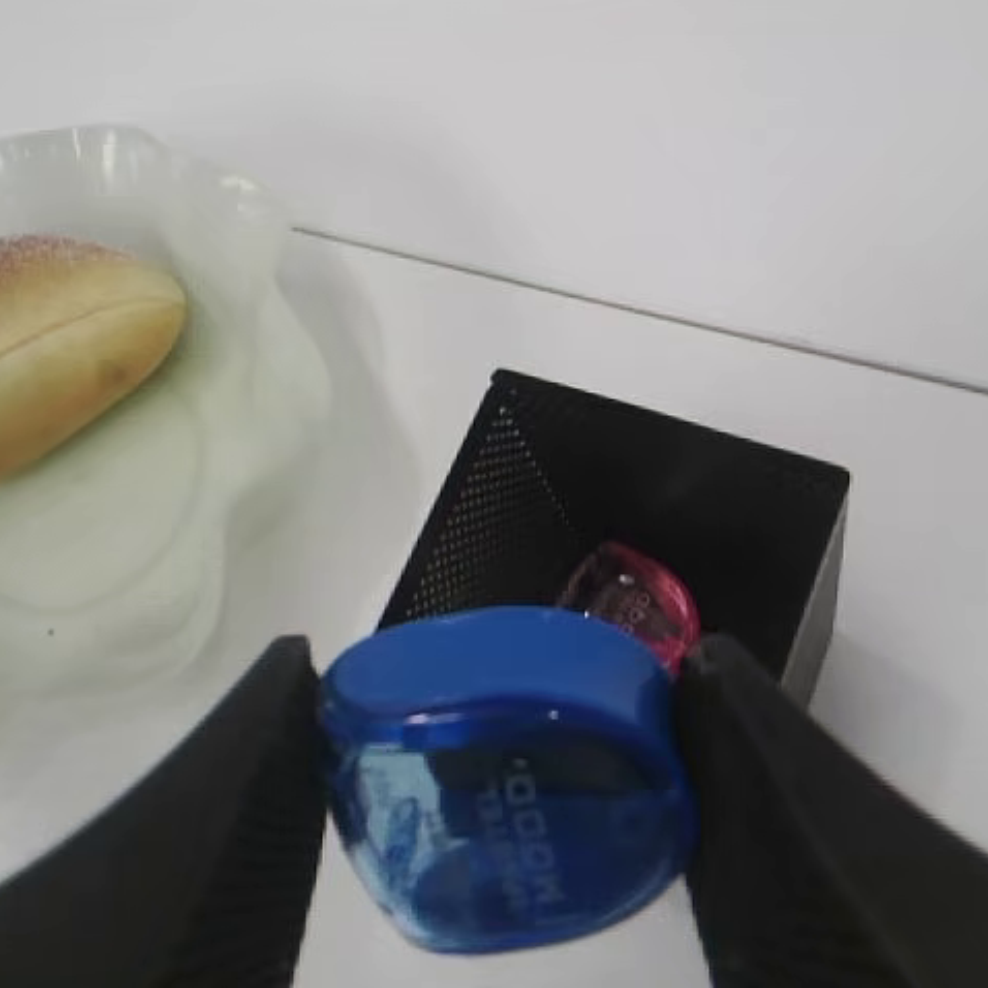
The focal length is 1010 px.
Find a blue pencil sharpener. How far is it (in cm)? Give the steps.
Pixel: (513, 807)
Edge pixels: (334, 809), (672, 748)
Apparent size = √((672 − 334)² + (809 − 748)²) = 343 px
True size ≈ 3.7 cm
Depth = focal length × true size / apparent size = 1010 × 3.7 / 343 = 10.9 cm
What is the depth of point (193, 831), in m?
0.08
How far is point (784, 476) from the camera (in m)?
0.19
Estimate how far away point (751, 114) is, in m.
0.35
